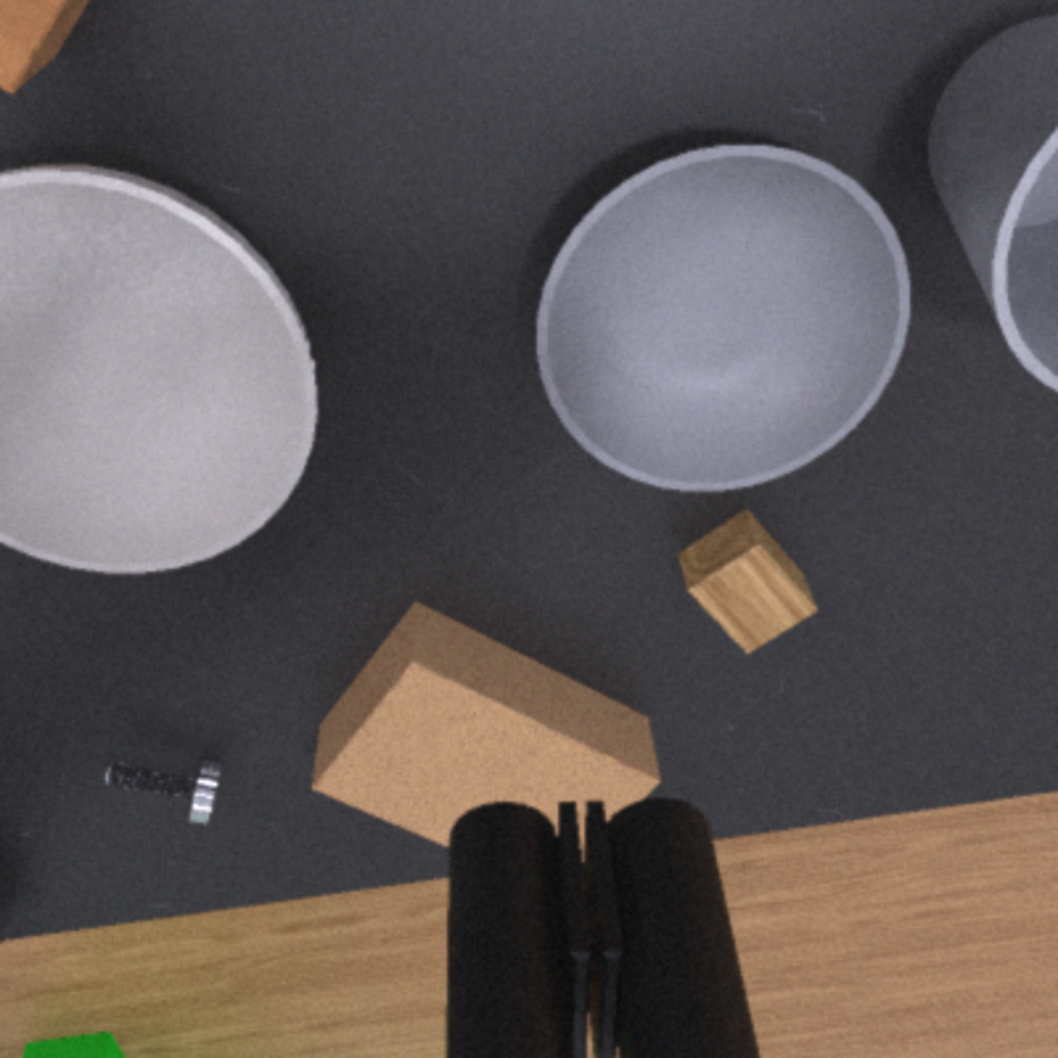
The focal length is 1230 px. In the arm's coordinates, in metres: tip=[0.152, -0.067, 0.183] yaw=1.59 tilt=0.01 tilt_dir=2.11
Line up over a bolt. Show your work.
Bolt: at (170, 784)
Spot straight below the gripper: (502, 162)
Error right in the picture: about -0.127 m
Error up in the picture: about -0.228 m
Picture right, in the arm's axes = (cos(yaw), sin(yaw)) = (cos(1.59), sin(1.59)) = (-0.019, 1.000)
Picture up, in the arm's axes = (-sin(yaw), cos(yaw)) = (-1.000, -0.019)
Move = error right * picture right + error up * picture up = -0.127 * (-0.019, 1.000) + (-0.228) * (-1.000, -0.019) = (0.230, -0.123) m
New position = tip + move = (0.152, -0.067) + (0.230, -0.123) = (0.382, -0.190) m
Length of the move = sqrt(0.230^2 + (-0.123)^2) = 0.261 m
Lined up already (within 0.02 m)? 0.261 >= 0.02, so no
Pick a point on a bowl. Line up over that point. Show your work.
Bowl: at (723, 318)
Spot straight below the gripper: (502, 162)
Error right in the picture: about 0.067 m
Error up in the picture: about -0.048 m
Picture right, in the arm's axes = (cos(yaw), sin(yaw)) = (cos(1.59), sin(1.59)) = (-0.019, 1.000)
Picture up, in the arm's axes = (-sin(yaw), cos(yaw)) = (-1.000, -0.019)
Move = error right * picture right + error up * picture up = 0.067 * (-0.019, 1.000) + (-0.048) * (-1.000, -0.019) = (0.047, 0.068) m
New position = tip + move = (0.152, -0.067) + (0.047, 0.068) = (0.199, 0.001) m
Length of the move = sqrt(0.047^2 + 0.068^2) = 0.083 m
Lined up already (within 0.02 m)? 0.083 >= 0.02, so no
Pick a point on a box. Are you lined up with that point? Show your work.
Box: at (474, 733)
Spot straight below the gripper: (502, 162)
Error right in the picture: about -0.013 m
Error up in the picture: about -0.187 m
Picture right, in the arm's axes = (cos(yaw), sin(yaw)) = (cos(1.59), sin(1.59)) = (-0.019, 1.000)
Picture up, in the arm's axes = (-sin(yaw), cos(yaw)) = (-1.000, -0.019)
Move = error right * picture right + error up * picture up = -0.013 * (-0.019, 1.000) + (-0.187) * (-1.000, -0.019) = (0.187, -0.009) m
New position = tip + move = (0.152, -0.067) + (0.187, -0.009) = (0.339, -0.076) m
Length of the move = sqrt(0.187^2 + (-0.009)^2) = 0.187 m
Lined up (within 0.02 m)? 0.187 >= 0.02, so no
